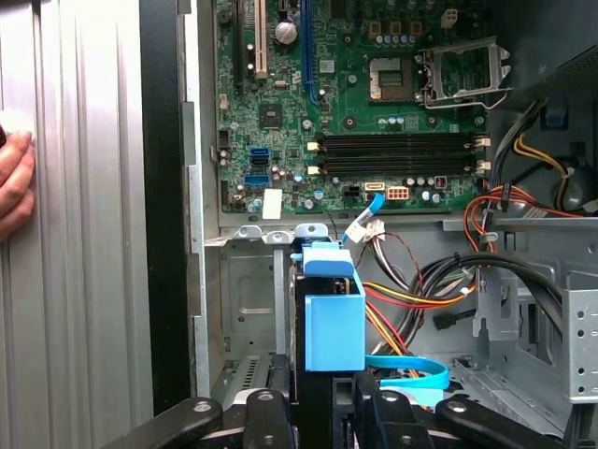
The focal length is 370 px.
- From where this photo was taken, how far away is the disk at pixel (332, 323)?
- Somewhere near 4.8 inches.
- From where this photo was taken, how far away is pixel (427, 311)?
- Somewhere near 14.0 inches.
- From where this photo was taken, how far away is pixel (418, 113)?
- Somewhere near 13.3 inches.
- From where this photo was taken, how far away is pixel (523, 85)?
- Somewhere near 11.6 inches.
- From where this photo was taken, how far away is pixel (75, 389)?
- Somewhere near 14.2 inches.
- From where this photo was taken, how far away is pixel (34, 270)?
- Somewhere near 14.1 inches.
